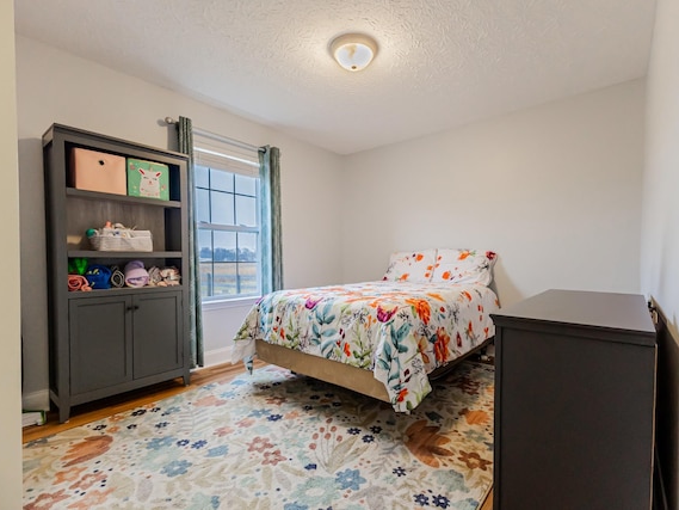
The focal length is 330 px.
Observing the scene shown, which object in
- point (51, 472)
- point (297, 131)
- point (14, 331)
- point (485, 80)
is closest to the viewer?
point (14, 331)

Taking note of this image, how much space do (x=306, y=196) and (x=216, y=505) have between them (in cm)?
333

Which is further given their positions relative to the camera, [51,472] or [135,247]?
[135,247]

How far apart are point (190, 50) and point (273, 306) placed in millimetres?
1913

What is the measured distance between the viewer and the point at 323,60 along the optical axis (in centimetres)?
240

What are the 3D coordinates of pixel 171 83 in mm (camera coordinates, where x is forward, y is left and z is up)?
(2801, 1403, 1442)

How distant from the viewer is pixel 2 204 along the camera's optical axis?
0.83 m

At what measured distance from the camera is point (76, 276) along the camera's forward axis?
2.26 metres

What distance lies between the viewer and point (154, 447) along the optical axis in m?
1.80

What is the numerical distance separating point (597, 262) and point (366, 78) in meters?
2.56

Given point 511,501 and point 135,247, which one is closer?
point 511,501

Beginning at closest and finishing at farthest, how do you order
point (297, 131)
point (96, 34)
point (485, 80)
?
1. point (96, 34)
2. point (485, 80)
3. point (297, 131)

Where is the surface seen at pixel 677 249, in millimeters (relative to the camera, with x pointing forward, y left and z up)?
(1119, -1223, 22)

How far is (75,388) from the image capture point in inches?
85.3

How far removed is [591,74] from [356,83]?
1.90 m

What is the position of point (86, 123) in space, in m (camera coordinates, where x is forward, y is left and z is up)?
(2.52, 1.88, 0.98)

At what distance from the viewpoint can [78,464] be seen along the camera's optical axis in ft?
5.51

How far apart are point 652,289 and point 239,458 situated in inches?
99.6

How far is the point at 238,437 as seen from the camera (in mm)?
1880

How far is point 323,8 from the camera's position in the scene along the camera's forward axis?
189 cm

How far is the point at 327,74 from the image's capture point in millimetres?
2580

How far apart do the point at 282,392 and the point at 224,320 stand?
3.86ft
